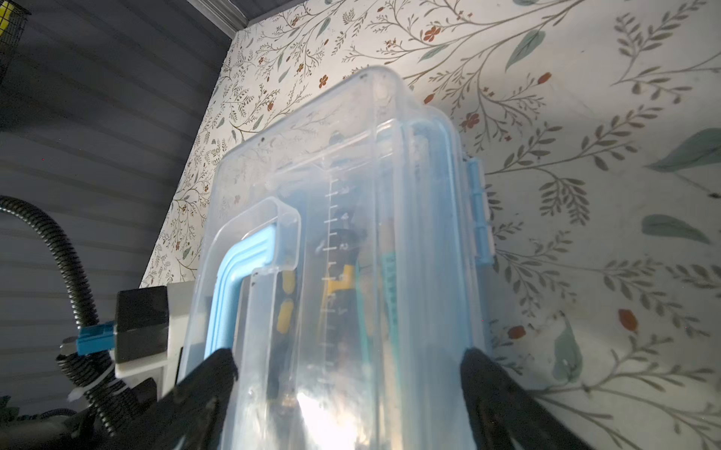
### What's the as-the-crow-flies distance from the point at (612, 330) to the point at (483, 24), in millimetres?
Roughly 229 millimeters

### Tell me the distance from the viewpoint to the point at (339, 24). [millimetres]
Roughly 347 millimeters

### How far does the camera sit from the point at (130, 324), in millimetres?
Roughly 149 millimeters

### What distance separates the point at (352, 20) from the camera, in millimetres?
Roughly 331 millimeters

